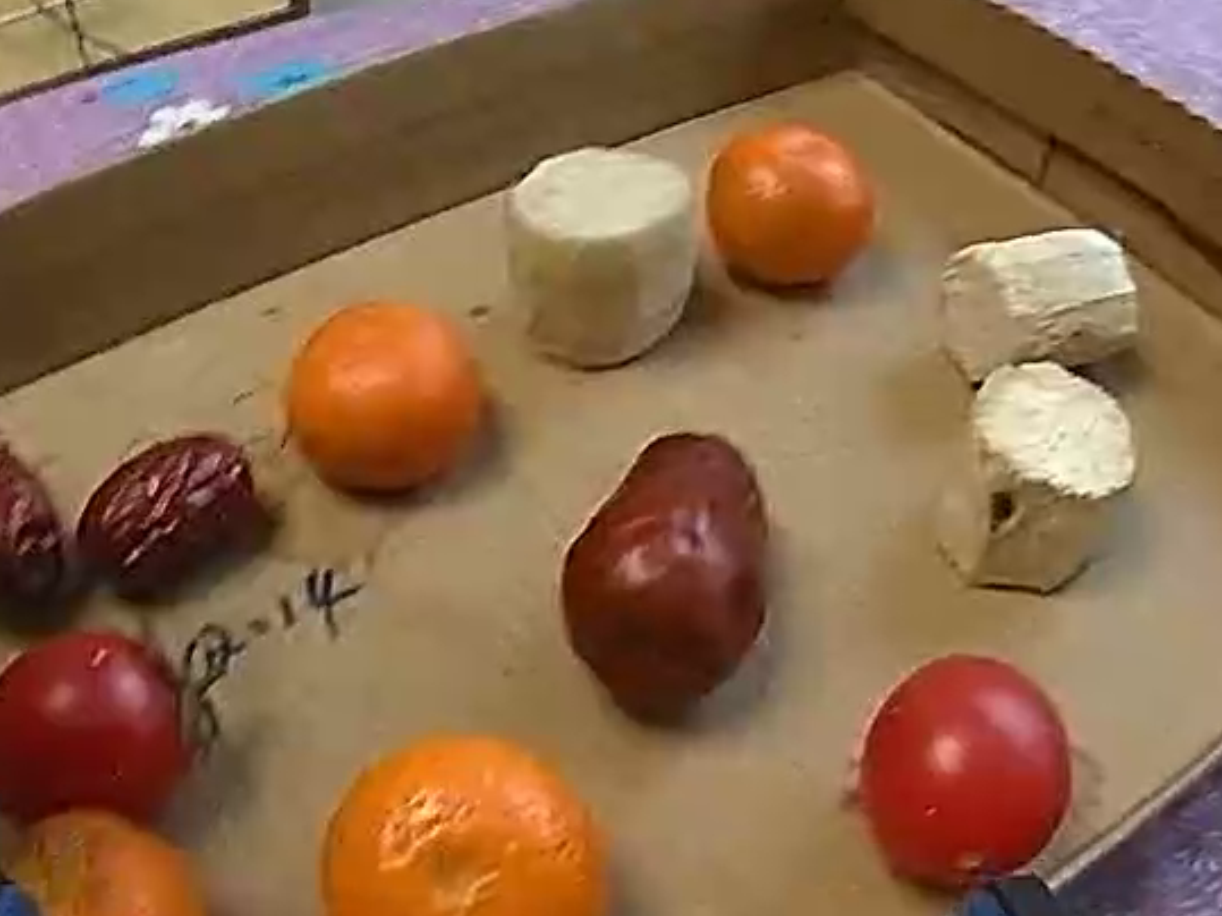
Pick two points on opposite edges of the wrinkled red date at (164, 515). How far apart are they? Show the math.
Physical size ≈ 3.1 cm
Edge pixels: (89, 559), (250, 466)
Size in pixels = √((250 - 89)² + (559 - 466)²) = 186 px
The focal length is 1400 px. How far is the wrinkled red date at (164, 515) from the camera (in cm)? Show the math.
Distance from the camera = focal length · physical size / size in pixels = 1400 · 3.1 / 186 = 23.3 cm
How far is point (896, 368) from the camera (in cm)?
25.9
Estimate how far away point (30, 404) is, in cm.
27.3
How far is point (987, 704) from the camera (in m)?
0.178
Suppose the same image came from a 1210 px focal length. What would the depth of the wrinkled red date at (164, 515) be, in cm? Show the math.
Distance from the camera = focal length · physical size / size in pixels = 1210 · 3.1 / 186 = 20.2 cm
